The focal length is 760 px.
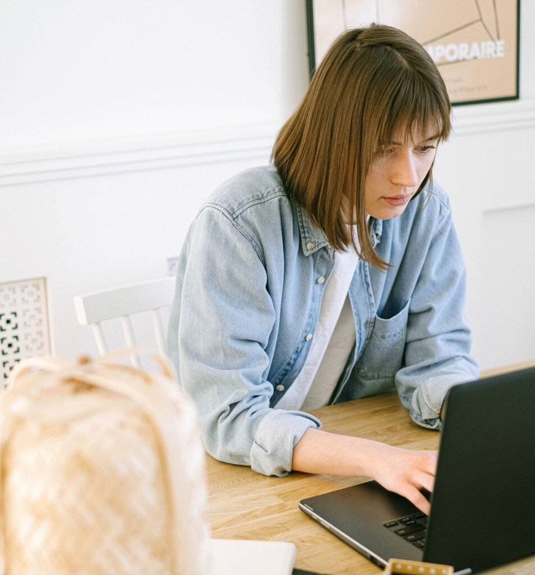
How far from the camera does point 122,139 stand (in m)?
1.96

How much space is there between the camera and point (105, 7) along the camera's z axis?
1886 millimetres

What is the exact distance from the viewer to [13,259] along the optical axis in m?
1.88

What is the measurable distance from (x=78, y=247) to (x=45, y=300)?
6.5 inches

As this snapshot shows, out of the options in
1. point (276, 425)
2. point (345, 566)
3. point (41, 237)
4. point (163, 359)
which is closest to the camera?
point (163, 359)

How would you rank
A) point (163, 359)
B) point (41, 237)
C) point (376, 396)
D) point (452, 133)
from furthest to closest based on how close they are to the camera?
point (452, 133) > point (41, 237) > point (376, 396) > point (163, 359)

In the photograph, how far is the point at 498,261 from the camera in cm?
267

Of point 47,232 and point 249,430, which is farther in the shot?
point 47,232

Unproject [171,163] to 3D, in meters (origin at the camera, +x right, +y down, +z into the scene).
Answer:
(-0.25, -0.33, 2.02)

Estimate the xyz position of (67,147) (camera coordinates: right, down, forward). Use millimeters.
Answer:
(-493, -345, 1885)

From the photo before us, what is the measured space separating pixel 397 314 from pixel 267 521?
22.2 inches

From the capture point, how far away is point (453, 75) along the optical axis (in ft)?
7.80

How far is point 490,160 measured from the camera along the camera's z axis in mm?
2520

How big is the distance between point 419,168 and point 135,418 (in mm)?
807

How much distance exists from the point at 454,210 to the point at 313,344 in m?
1.33

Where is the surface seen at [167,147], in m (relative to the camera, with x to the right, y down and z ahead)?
(-0.26, -0.37, 2.00)

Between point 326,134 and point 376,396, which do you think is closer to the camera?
point 326,134

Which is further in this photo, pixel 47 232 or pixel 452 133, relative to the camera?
pixel 452 133

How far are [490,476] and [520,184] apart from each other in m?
2.07

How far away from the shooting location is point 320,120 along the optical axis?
117cm

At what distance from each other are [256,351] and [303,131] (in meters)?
0.36

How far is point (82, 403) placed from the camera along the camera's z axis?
503 mm

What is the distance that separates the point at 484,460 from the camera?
708mm
